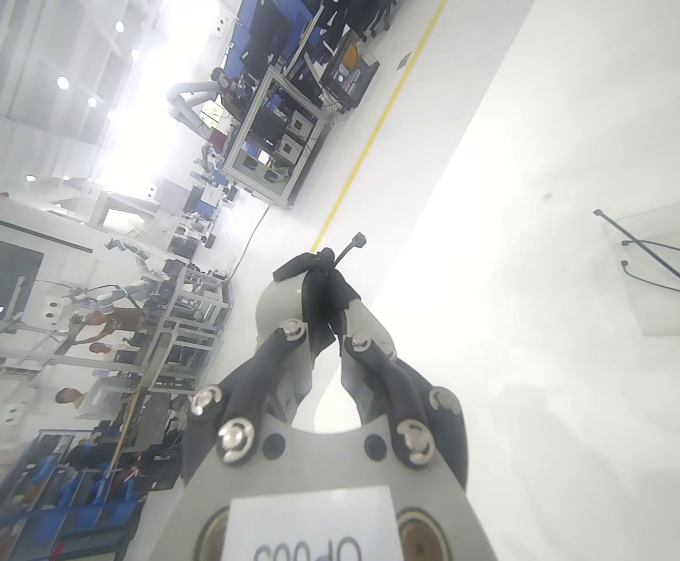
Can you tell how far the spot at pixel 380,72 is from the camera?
254.3cm
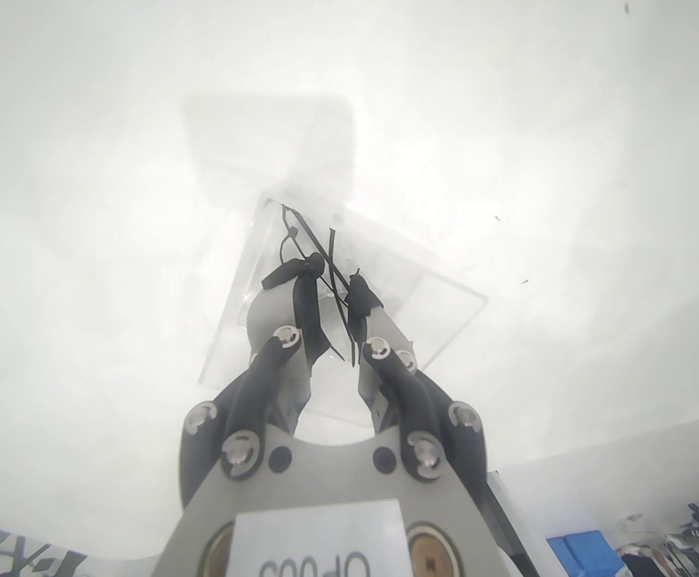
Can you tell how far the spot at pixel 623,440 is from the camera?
26.0cm
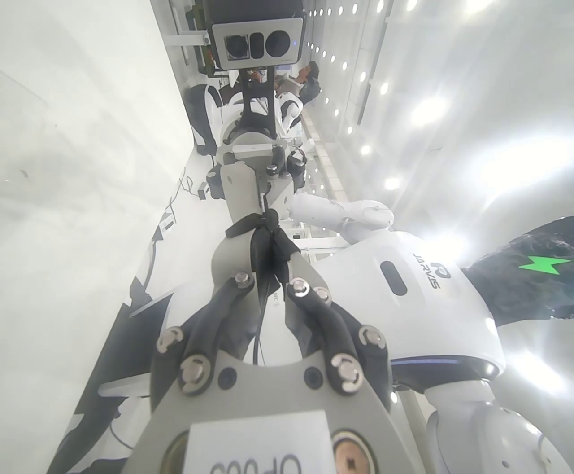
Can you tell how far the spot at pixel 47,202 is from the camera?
23.3cm
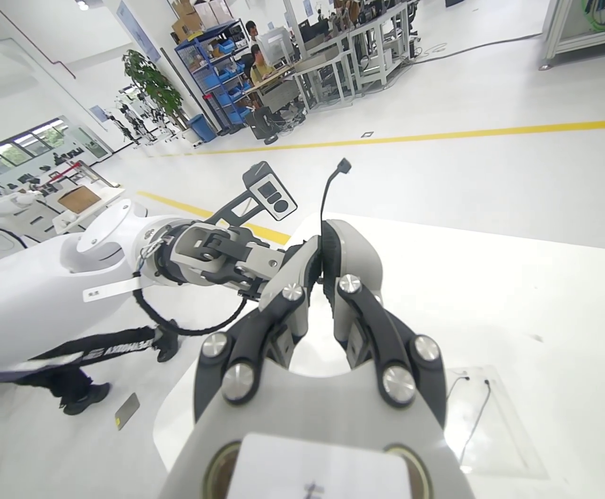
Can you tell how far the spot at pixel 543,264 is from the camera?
34.6cm
